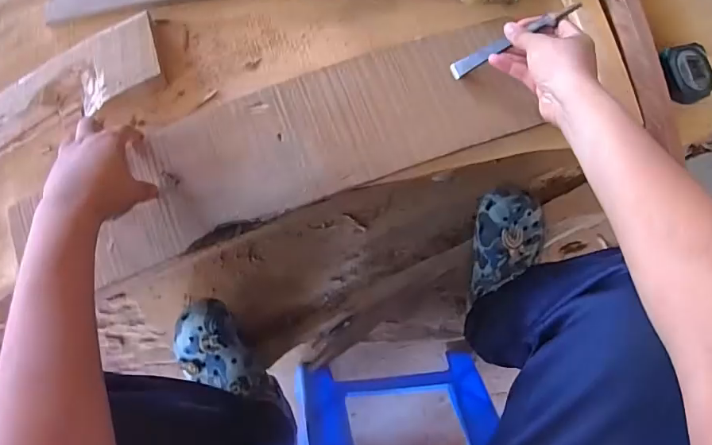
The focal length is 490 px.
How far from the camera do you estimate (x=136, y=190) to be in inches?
15.54

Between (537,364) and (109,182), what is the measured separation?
39.2 cm

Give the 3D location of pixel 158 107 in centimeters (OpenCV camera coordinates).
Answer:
(-21.1, -12.5, 48.3)

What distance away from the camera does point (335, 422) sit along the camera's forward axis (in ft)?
2.365

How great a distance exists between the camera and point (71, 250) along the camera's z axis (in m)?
0.289

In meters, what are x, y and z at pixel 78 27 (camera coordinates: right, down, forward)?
(-0.331, -0.235, 0.481)

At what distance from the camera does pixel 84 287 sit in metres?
0.295

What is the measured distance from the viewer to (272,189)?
1.514ft

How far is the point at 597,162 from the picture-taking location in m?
0.339

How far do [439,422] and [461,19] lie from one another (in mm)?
784

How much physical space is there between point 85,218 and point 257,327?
461 millimetres

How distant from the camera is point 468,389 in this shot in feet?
2.643

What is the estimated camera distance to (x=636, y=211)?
0.975ft

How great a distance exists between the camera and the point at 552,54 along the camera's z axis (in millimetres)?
393

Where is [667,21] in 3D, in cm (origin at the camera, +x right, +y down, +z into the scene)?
(43.4, -29.4, 54.6)
